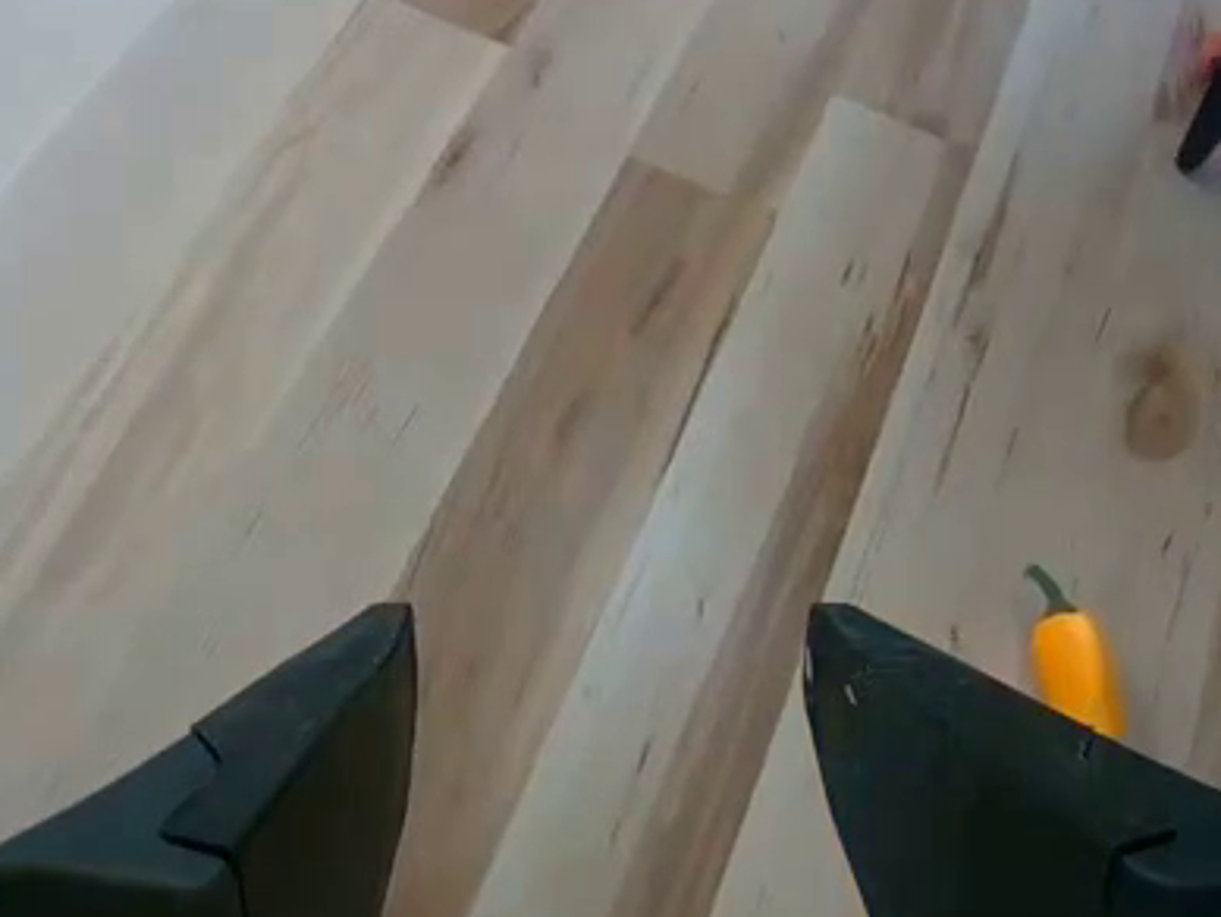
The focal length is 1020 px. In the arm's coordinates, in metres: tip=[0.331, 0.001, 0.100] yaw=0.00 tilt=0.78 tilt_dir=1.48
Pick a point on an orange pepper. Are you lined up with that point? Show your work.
Orange pepper: at (1071, 648)
Where the gripper would land if it went straight down: (537, 795)
Gap right in the picture ≈ 0.118 m
Gap up in the picture ≈ 0.030 m
Picture right, in the arm's axes = (cos(yaw), sin(yaw)) = (cos(0.00), sin(0.00)) = (1.000, 0.000)
Picture up, in the arm's axes = (-sin(yaw), cos(yaw)) = (0.000, 1.000)
Move = gap right × picture right + gap up × picture up = 0.118 × (1.000, 0.000) + 0.030 × (0.000, 1.000) = (0.118, 0.030) m
Goal = tip + move = (0.331, 0.001) + (0.118, 0.030) = (0.449, 0.031) m
Distance to move = √(0.118² + 0.030²) = 0.122 m
Lined up (within 0.02 m)? 0.122 ≥ 0.02, so no
